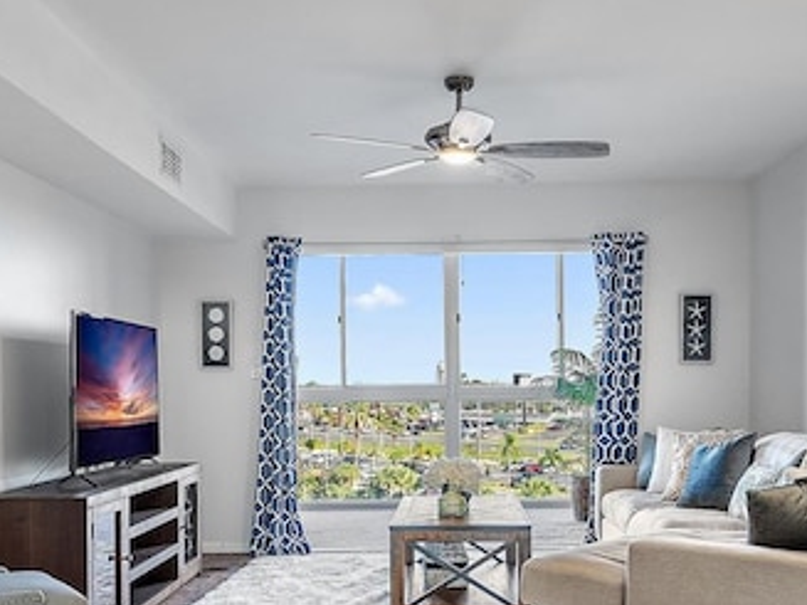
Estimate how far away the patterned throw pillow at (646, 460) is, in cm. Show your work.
Endpoints: (651, 431), (641, 489)
Actual size ≈ 38.1 cm
Size in pixels = √((651 − 641)² + (489 − 431)²) = 59 px
Focal length ≈ 860 px
Distance = focal length × actual size ÷ size in pixels = 860 × 38.1 ÷ 59 = 555.4 cm
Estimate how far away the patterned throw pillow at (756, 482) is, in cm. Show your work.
Endpoints: (733, 518), (786, 468)
Actual size ≈ 37.7 cm
Size in pixels = √((786 − 733)² + (518 − 468)²) = 73 px
Distance = focal length × actual size ÷ size in pixels = 860 × 37.7 ÷ 73 = 444.1 cm
